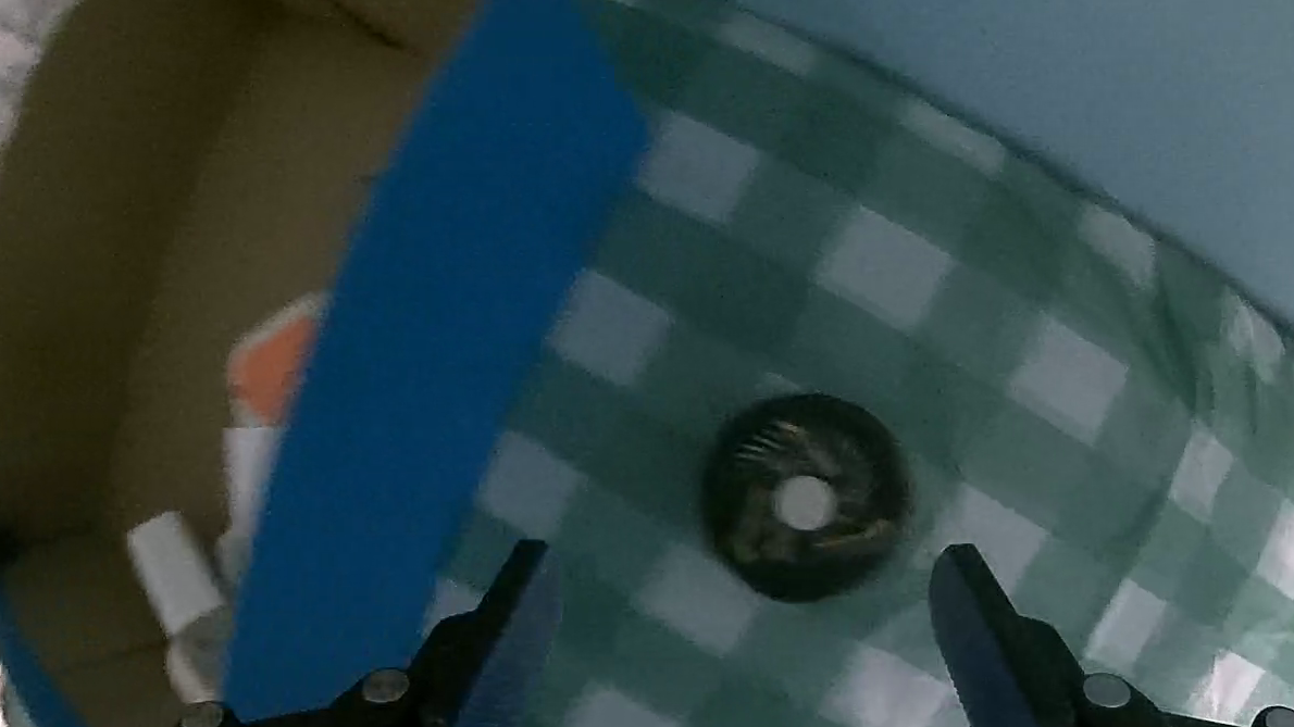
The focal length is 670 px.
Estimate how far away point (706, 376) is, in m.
0.210
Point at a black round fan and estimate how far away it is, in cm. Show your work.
Position in the image: (807, 496)
Endpoints: (770, 398), (837, 592)
Size in pixels = sqrt((837 - 770)^2 + (592 - 398)^2) = 205 px
True size: about 5.7 cm
Distance = focal length * true size / size in pixels = 670 * 5.7 / 205 = 18.6 cm
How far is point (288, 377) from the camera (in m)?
0.196
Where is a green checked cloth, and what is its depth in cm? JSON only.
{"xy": [1044, 358], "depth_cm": 20.0}
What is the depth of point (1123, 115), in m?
0.153
